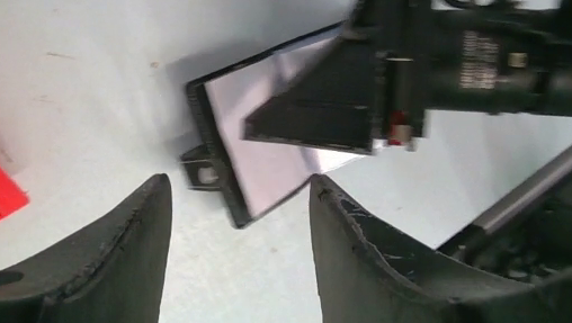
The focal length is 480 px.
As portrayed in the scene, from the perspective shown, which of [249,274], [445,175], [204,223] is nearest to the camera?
[204,223]

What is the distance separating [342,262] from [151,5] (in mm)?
251

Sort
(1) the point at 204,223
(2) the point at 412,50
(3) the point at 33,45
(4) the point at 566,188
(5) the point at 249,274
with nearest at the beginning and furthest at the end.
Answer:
1. (2) the point at 412,50
2. (3) the point at 33,45
3. (1) the point at 204,223
4. (5) the point at 249,274
5. (4) the point at 566,188

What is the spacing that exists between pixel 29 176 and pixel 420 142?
0.303 m

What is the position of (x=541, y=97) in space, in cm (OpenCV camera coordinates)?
(12.8, -3.3, 25.3)

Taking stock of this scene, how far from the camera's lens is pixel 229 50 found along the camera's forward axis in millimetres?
327

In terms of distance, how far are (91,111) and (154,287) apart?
205mm

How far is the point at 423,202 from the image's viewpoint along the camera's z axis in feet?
1.421

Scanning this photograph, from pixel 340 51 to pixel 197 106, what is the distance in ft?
0.329

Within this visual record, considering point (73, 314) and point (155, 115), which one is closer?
point (73, 314)

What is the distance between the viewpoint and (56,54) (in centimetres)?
27.6

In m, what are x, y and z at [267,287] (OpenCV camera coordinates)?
(-0.015, 0.094, 0.371)

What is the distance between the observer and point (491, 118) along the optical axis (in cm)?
45.6

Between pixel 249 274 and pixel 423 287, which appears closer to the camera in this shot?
pixel 423 287

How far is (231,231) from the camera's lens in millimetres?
349

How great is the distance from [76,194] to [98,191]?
1.4cm

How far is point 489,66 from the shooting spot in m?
0.250

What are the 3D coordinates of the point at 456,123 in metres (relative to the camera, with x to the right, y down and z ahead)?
(0.149, -0.034, 0.437)

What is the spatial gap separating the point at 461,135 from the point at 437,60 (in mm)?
205

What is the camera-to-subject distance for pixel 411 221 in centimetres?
43.0

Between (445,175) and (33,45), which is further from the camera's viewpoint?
(445,175)

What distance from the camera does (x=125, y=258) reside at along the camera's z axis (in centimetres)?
8.8

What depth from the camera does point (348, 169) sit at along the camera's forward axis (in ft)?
1.279
